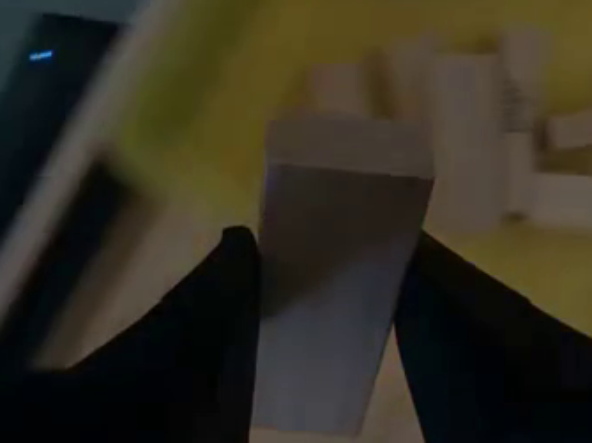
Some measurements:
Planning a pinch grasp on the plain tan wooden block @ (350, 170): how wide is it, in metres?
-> 0.022 metres
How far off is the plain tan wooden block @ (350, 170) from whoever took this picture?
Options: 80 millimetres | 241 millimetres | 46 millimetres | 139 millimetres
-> 80 millimetres
